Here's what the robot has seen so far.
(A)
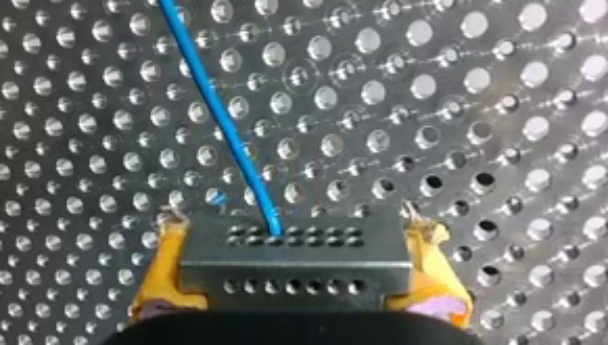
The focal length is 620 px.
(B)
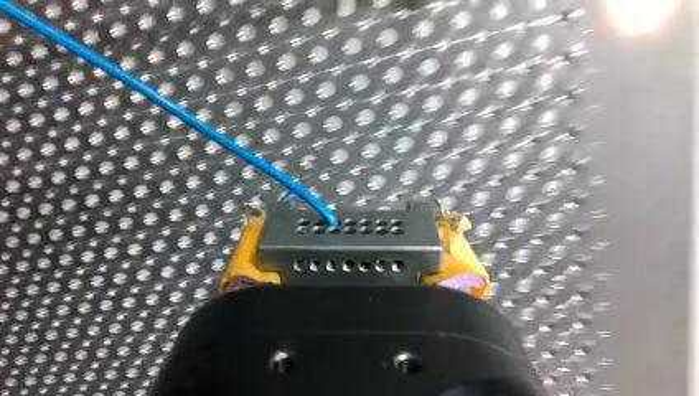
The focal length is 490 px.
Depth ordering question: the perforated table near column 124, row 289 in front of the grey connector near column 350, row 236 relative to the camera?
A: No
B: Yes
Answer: A: No
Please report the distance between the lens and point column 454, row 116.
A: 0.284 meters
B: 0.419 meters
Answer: A: 0.284 meters
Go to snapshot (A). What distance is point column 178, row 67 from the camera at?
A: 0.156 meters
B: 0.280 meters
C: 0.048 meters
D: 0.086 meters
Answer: B: 0.280 meters
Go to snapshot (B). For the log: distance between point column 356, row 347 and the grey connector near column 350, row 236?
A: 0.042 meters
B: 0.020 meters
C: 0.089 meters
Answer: A: 0.042 meters
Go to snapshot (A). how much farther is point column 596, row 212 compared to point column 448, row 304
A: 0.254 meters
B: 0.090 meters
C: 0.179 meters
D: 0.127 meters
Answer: D: 0.127 meters
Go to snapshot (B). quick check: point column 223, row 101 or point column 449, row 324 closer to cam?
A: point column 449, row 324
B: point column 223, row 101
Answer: A: point column 449, row 324
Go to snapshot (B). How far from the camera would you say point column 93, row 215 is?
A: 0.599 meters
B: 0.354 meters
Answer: B: 0.354 meters
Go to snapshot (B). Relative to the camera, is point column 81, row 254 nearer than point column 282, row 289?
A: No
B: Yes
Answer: A: No
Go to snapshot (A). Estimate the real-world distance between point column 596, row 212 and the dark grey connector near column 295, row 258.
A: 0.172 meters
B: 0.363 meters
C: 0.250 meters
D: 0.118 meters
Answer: A: 0.172 meters
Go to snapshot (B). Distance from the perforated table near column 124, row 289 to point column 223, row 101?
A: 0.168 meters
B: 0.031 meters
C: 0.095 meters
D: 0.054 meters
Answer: A: 0.168 meters
